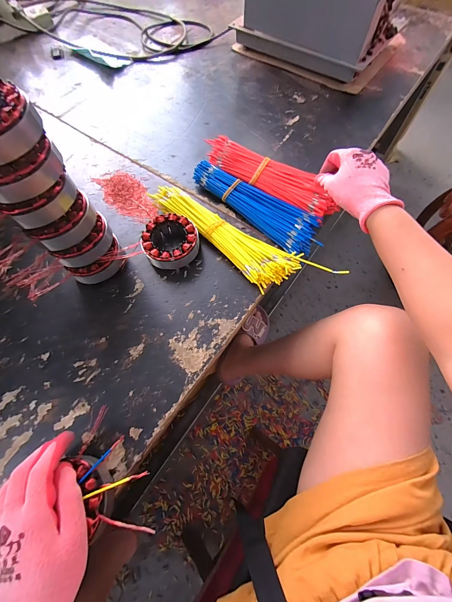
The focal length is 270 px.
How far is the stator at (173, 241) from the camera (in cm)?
42.8
